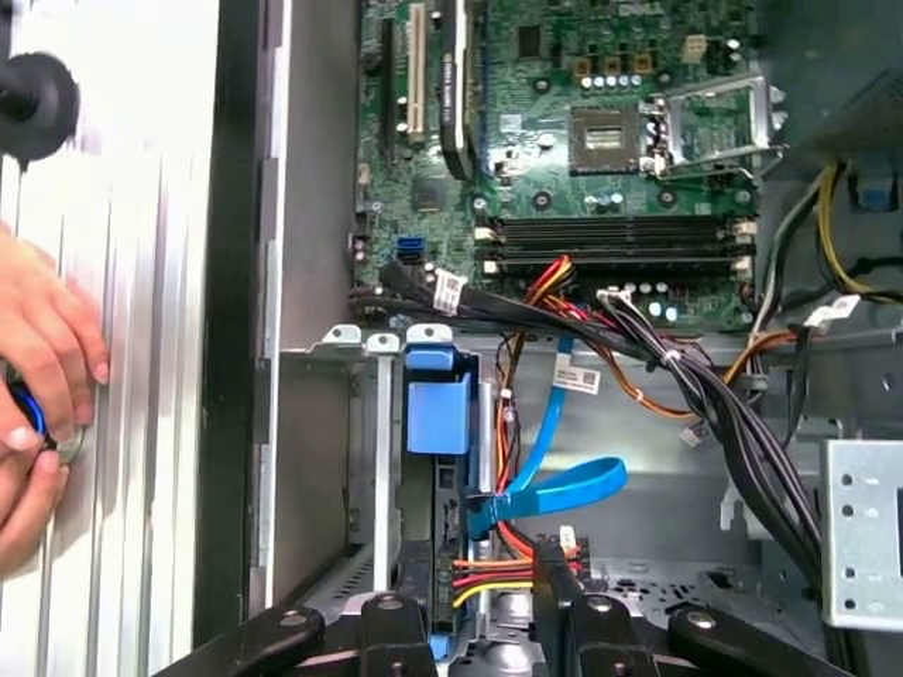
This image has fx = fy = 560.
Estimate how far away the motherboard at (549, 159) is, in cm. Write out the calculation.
Physical size ≈ 24.2 cm
Endpoints: (359, 153), (754, 167)
Size in pixels = √((754 - 359)² + (167 - 153)²) = 395 px
Depth = focal length × physical size / size in pixels = 560 × 24.2 / 395 = 34.3 cm
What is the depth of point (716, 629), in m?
0.10
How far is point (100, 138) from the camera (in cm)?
41.7
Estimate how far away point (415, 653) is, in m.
0.09
